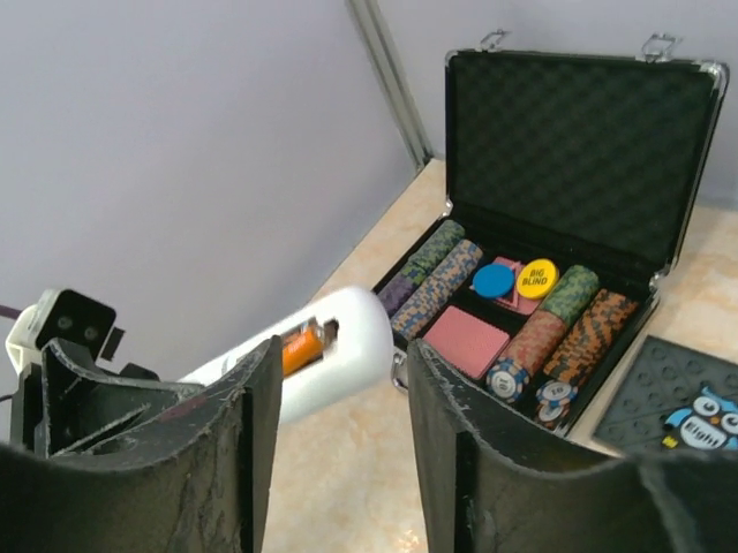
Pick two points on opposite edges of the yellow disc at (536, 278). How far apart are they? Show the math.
Physical span ≈ 5.1 cm
Edge pixels: (525, 296), (549, 260)
Span in pixels = sqrt((549 - 525)^2 + (296 - 260)^2) = 43 px
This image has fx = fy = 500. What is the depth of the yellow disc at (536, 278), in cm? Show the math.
Distance from the camera = focal length * physical span / span in pixels = 500 * 5.1 / 43 = 59.3 cm
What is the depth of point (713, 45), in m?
0.486
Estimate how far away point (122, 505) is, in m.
0.054
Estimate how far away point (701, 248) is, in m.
0.557
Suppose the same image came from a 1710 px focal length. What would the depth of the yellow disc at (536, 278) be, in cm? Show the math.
Distance from the camera = focal length * physical span / span in pixels = 1710 * 5.1 / 43 = 202.8 cm
